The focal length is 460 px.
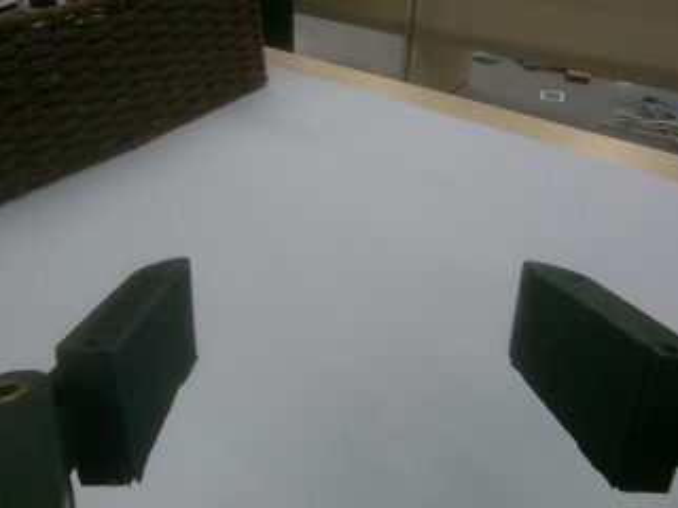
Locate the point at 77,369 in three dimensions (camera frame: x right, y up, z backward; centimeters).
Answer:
(-3.8, -1.7, -6.5)

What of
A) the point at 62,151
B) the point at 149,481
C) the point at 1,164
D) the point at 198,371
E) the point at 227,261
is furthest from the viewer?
the point at 62,151

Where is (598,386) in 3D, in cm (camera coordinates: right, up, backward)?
(4.3, -2.2, -7.9)

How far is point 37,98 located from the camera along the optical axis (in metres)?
0.32

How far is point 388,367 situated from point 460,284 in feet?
0.25

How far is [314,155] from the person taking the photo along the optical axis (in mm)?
390

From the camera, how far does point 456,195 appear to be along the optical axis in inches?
13.65

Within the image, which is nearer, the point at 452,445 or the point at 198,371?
the point at 452,445

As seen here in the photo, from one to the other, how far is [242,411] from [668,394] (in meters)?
0.18

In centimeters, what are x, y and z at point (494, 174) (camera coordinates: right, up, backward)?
(12.1, 6.2, -36.8)

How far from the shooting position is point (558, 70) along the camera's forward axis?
2145 millimetres

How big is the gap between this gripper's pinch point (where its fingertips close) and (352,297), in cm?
15.6

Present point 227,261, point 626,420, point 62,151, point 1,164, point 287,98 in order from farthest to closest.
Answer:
point 287,98, point 62,151, point 1,164, point 227,261, point 626,420

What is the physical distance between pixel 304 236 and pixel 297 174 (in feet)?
0.26

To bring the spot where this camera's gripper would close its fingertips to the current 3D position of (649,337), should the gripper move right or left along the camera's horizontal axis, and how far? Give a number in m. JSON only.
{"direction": "right", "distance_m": 0.045}

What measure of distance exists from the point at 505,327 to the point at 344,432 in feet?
0.35

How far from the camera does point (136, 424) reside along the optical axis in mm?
71

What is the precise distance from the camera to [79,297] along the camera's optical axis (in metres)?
0.26

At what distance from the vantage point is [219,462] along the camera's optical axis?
193mm

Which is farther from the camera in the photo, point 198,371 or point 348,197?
point 348,197

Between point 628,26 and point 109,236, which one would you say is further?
point 628,26

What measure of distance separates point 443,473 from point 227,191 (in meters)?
0.24

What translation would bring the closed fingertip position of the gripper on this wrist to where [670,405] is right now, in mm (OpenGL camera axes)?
(47, -14, 42)

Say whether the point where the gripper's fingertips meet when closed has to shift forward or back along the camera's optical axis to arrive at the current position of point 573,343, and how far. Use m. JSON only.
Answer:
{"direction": "back", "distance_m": 0.028}

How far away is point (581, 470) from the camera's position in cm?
19.5

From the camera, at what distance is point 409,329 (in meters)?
0.25

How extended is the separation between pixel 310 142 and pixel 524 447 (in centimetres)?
29.4
